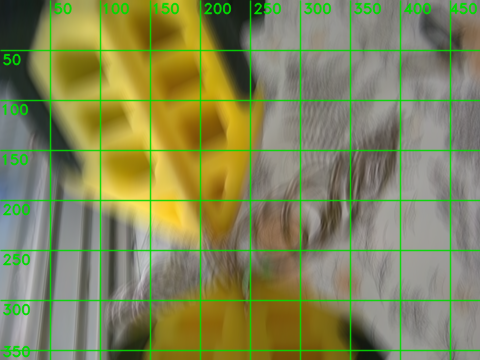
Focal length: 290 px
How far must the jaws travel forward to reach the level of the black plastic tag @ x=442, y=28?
23.0 centimeters.
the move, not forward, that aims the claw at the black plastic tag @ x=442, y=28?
Right 18.5 centimeters / up 8.5 centimeters.
